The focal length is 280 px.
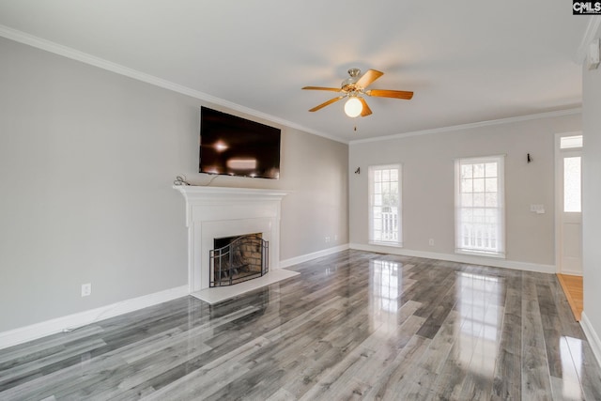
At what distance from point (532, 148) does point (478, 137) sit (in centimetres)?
86

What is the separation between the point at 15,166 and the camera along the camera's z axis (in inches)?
97.5

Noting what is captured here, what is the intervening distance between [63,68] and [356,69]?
9.73ft

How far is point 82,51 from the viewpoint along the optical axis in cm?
278

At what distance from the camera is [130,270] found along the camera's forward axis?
317cm

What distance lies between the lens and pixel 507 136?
504cm

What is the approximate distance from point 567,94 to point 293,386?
5.03 meters

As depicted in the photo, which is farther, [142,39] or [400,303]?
[400,303]

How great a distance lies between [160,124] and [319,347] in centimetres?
308

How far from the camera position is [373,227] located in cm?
667

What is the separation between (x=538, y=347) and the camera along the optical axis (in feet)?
7.79

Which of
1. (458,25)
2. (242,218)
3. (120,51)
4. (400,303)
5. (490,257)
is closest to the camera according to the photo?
(458,25)

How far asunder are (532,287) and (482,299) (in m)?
1.08

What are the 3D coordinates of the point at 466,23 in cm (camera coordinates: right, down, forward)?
(137, -146, 231)

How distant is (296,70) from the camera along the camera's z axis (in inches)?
124

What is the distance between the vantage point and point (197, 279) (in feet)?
12.4

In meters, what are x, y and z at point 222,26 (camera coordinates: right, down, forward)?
(-0.67, -1.48, 2.38)

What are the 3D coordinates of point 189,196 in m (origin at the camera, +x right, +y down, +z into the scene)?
(-1.45, -0.05, 3.63)

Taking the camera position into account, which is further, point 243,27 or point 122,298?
point 122,298

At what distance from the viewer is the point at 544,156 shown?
4.72m

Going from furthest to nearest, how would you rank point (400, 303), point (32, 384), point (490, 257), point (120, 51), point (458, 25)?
point (490, 257), point (400, 303), point (120, 51), point (458, 25), point (32, 384)

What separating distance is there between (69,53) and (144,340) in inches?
113
